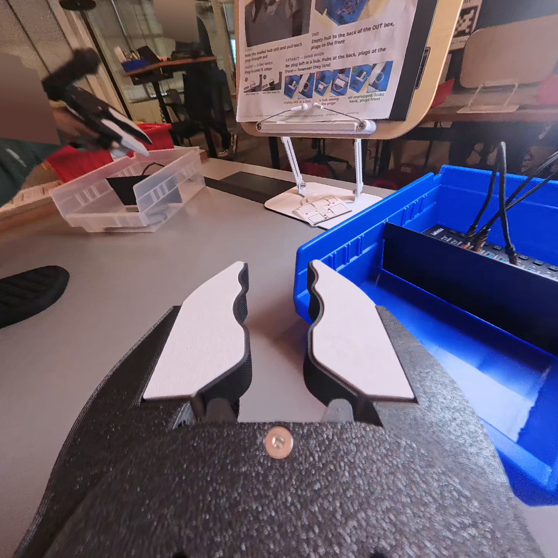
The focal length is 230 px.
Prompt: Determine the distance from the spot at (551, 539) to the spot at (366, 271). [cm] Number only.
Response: 24.2

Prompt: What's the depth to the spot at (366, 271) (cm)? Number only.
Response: 31.0

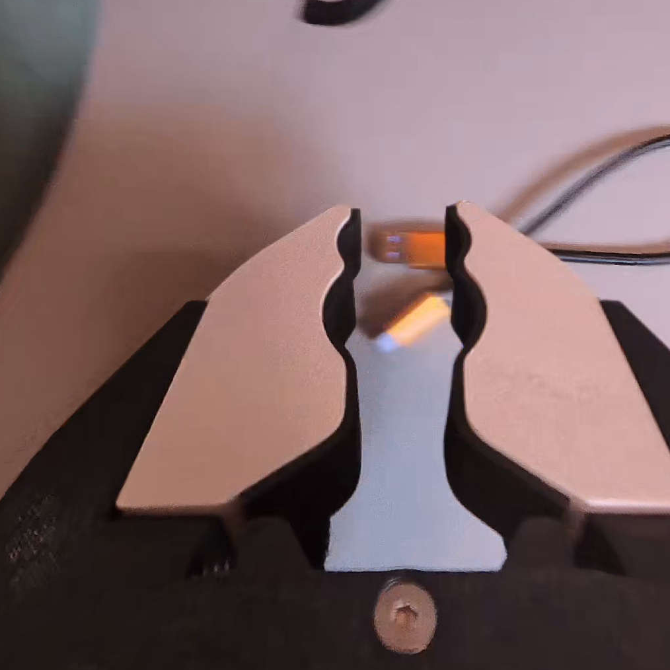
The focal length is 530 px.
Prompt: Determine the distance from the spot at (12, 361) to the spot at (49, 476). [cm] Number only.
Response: 18.5

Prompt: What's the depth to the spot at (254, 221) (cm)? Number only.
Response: 21.5

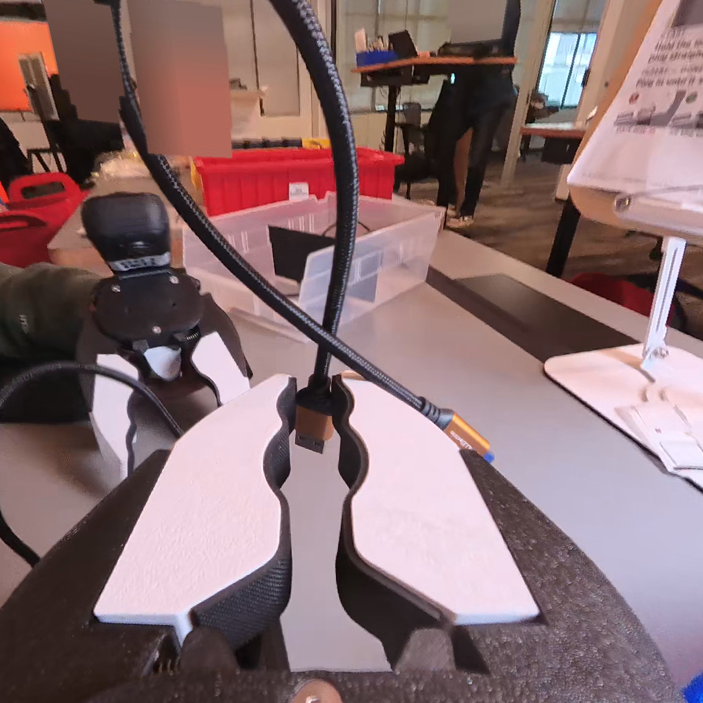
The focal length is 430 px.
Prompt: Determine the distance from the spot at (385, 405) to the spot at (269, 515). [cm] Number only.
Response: 4.5

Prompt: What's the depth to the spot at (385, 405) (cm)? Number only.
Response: 11.0

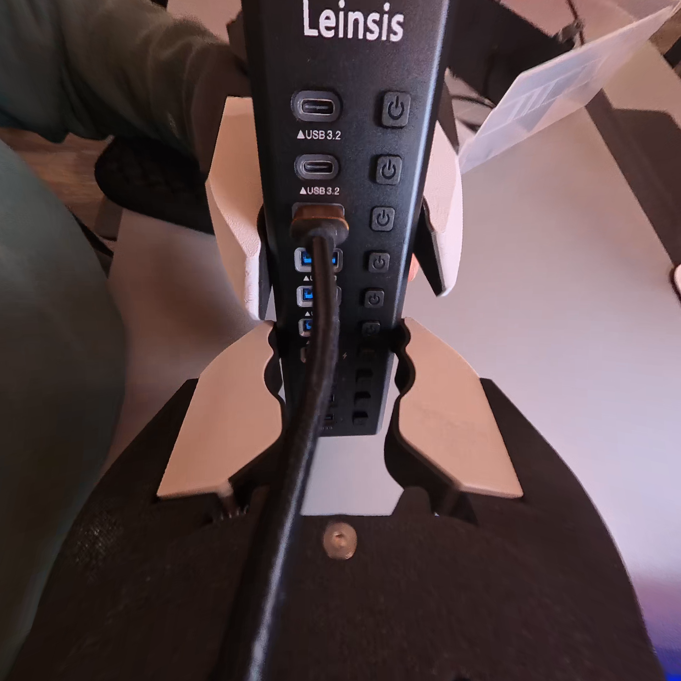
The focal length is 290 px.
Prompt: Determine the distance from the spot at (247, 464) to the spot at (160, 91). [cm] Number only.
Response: 27.9

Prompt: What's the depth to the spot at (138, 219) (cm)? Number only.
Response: 26.3

